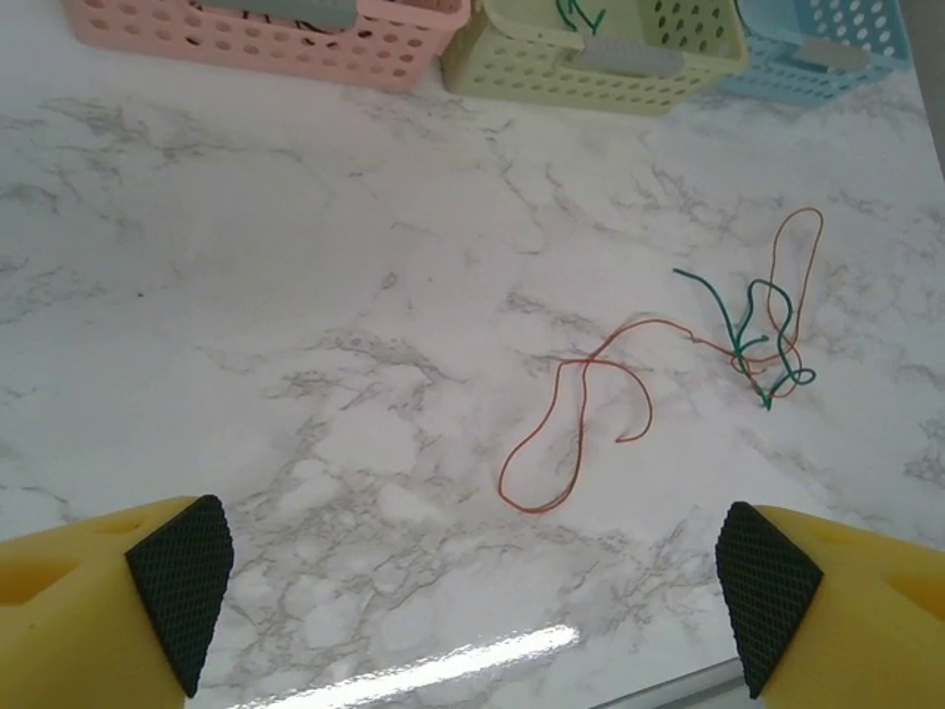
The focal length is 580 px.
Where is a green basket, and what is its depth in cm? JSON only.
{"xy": [654, 52], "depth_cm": 36.5}
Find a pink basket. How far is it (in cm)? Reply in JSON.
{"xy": [386, 52], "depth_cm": 34.3}
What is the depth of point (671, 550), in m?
0.40
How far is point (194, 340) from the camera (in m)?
0.31
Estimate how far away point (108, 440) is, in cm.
28.4
